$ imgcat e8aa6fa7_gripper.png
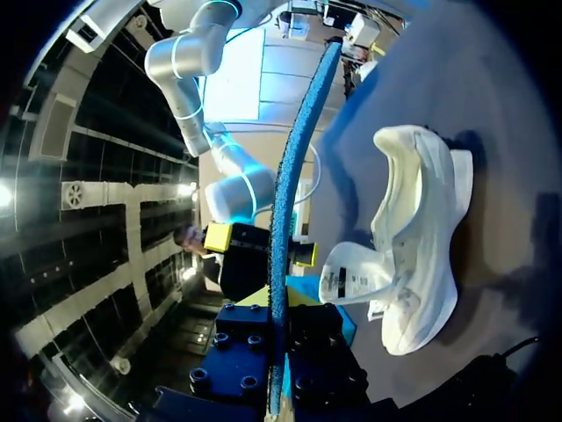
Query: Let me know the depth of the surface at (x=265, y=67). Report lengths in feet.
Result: ~6.2 feet
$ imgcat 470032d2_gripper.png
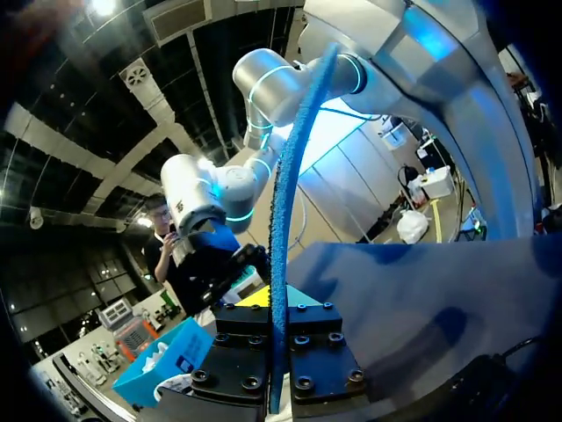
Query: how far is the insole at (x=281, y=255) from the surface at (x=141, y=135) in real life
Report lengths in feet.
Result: ~16.0 feet
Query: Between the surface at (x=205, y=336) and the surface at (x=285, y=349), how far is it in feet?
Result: ~2.3 feet
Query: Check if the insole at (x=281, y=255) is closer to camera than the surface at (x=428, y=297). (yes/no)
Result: yes
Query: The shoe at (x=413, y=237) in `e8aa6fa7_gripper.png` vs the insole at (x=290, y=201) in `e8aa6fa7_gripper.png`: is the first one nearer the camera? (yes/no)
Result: no
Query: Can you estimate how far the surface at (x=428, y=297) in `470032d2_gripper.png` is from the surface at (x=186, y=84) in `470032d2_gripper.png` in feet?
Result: ~15.6 feet
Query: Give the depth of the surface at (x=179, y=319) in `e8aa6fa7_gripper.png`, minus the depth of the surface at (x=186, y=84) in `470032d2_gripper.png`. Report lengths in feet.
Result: 7.2 feet
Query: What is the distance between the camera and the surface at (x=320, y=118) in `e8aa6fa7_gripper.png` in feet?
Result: ~6.7 feet
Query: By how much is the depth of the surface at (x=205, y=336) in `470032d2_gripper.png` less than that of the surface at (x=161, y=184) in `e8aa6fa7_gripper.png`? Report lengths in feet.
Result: 13.4 feet
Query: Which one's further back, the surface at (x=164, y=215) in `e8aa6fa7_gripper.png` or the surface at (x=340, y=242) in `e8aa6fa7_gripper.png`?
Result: the surface at (x=164, y=215) in `e8aa6fa7_gripper.png`
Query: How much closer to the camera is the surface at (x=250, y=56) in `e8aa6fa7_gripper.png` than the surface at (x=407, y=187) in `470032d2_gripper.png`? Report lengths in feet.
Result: 2.3 feet
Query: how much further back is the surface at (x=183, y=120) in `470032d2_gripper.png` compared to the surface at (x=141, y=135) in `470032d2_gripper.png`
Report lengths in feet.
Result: ~2.4 feet
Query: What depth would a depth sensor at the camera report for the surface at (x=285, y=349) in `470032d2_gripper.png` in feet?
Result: ~0.2 feet
